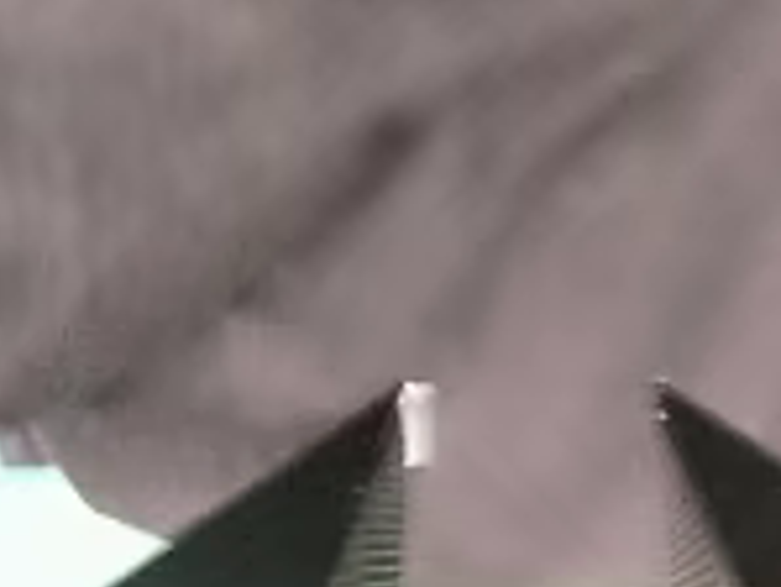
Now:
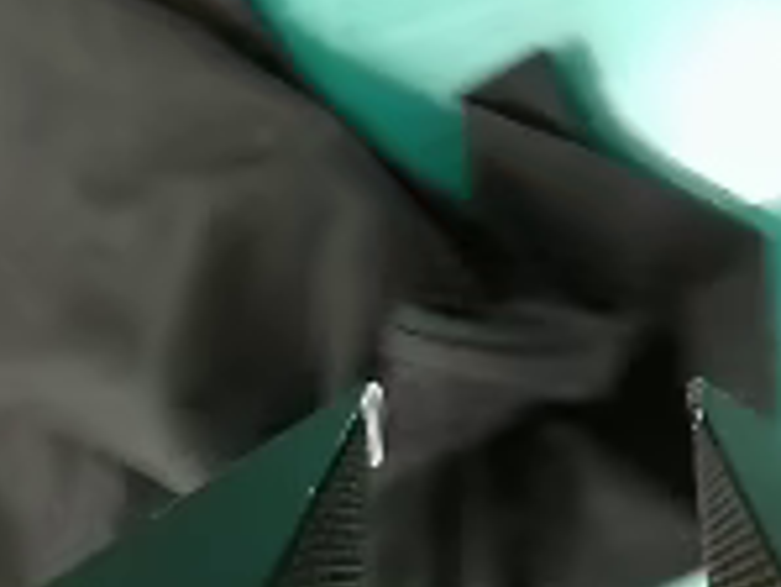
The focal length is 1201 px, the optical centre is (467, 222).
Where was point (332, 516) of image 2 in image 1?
on the gripper
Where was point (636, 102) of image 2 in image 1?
out of view
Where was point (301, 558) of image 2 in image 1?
on the gripper
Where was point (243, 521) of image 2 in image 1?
on the gripper
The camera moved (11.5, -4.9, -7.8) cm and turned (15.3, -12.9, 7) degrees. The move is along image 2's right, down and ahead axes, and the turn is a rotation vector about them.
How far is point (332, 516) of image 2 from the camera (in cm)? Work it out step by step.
Match in image 1: it moves with the camera, so can't triangulate
Estimated depth: about 13.8 cm
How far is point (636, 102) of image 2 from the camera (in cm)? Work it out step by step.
Match in image 1: out of view, so can't triangulate
Estimated depth: about 28.1 cm
